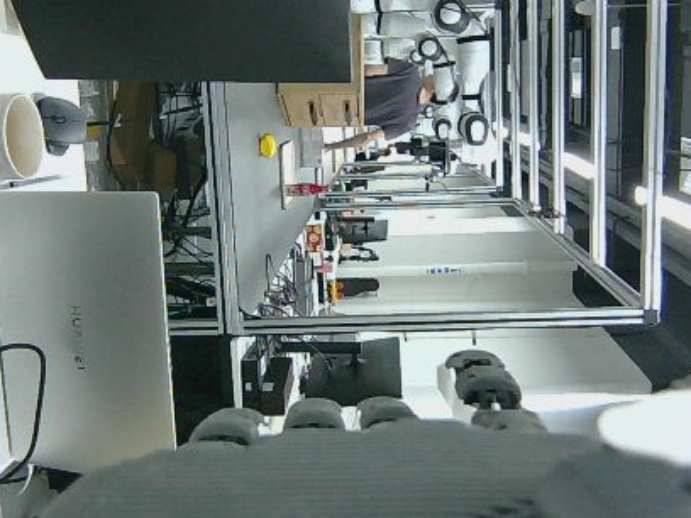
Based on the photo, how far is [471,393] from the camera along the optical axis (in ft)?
0.60

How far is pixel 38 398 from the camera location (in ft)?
2.80

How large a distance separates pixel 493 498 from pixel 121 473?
0.04m

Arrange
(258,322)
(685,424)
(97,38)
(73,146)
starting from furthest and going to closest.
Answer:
(258,322) > (73,146) > (97,38) > (685,424)

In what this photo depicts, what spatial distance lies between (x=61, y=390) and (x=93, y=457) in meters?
0.09

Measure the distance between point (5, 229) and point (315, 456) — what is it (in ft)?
2.66

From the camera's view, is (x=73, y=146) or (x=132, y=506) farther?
(x=73, y=146)

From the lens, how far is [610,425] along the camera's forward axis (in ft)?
0.30

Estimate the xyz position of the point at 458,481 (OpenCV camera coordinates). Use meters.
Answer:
(0.013, 0.025, 0.089)

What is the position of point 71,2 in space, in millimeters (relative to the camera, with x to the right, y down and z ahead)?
(-265, -249, 750)

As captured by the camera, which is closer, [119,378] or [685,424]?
[685,424]

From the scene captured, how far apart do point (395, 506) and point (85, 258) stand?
0.78 meters

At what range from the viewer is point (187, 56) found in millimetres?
798

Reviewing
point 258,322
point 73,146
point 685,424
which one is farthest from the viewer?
point 258,322

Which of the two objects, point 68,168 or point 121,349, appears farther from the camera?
point 68,168

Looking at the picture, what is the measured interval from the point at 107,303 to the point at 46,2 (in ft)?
1.02

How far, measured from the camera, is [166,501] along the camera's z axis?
0.296 ft

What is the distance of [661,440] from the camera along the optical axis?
0.281 ft

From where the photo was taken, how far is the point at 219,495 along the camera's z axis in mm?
91

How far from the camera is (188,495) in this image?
9.1 centimetres

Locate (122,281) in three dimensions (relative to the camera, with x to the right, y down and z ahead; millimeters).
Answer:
(-233, 24, 822)

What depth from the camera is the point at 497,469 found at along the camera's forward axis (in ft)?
0.30

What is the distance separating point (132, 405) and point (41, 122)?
31.6cm
